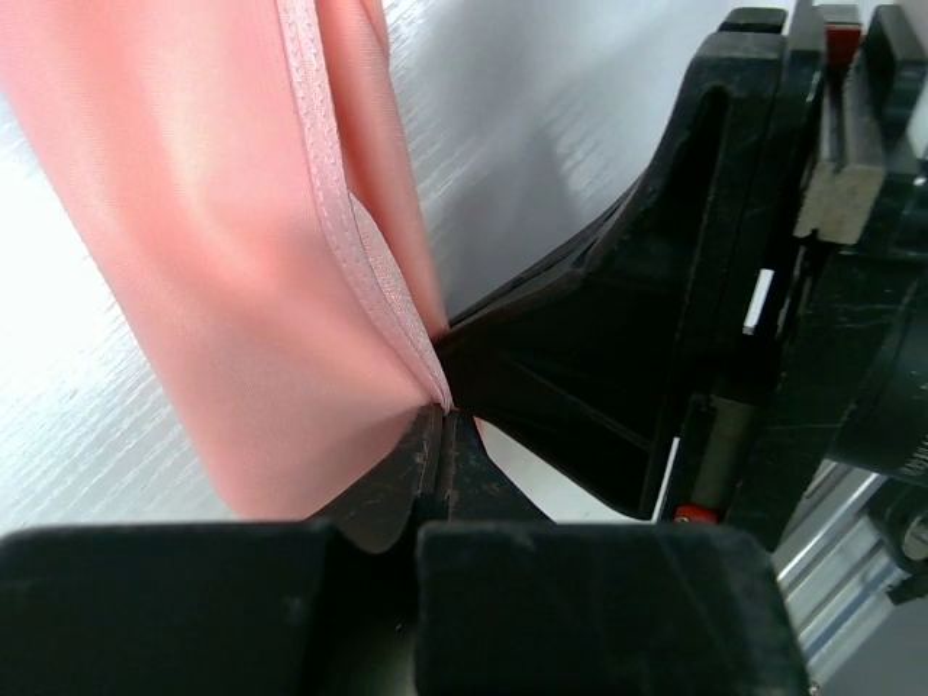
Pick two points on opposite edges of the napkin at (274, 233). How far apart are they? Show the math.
Physical size ~ 8.0 cm
Opposite edges: (101, 269), (418, 205)
Size in the image = sqrt((418 - 101)**2 + (269 - 205)**2) = 323 px
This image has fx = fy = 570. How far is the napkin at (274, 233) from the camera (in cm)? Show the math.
Depth = focal length * physical size / size in the image = 570 * 8.0 / 323 = 14.1 cm
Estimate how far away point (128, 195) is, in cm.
13.2
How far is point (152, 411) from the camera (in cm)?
15.6
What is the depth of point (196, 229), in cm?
13.4
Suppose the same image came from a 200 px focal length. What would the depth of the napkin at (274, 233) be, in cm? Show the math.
Depth = focal length * physical size / size in the image = 200 * 8.0 / 323 = 5.0 cm
